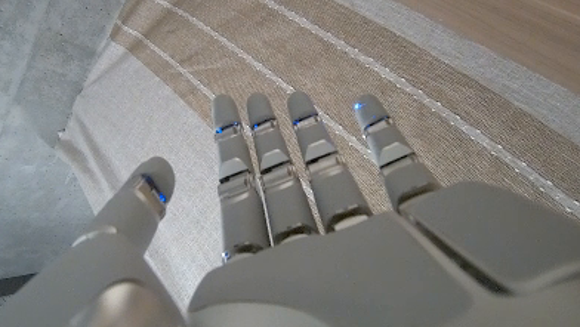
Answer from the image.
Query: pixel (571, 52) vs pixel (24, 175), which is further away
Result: pixel (24, 175)
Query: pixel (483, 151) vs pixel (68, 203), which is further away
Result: pixel (68, 203)
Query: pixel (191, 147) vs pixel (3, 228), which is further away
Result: pixel (3, 228)
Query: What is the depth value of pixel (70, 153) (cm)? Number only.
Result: 98.2
